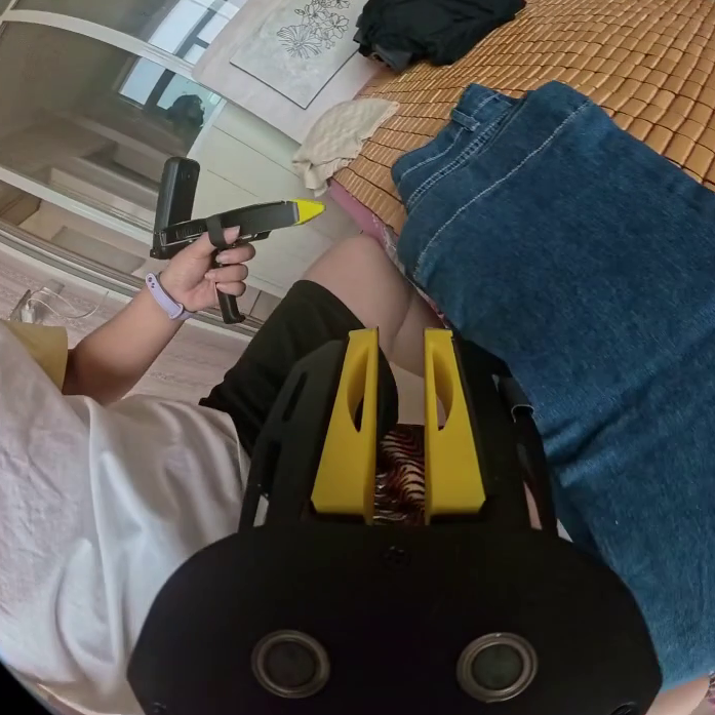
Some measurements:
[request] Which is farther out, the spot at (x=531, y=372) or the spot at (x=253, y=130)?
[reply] It would be the spot at (x=253, y=130).
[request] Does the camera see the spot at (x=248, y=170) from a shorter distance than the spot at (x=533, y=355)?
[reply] nope
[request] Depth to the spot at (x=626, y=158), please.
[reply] It's roughly 0.119 m from the lens.
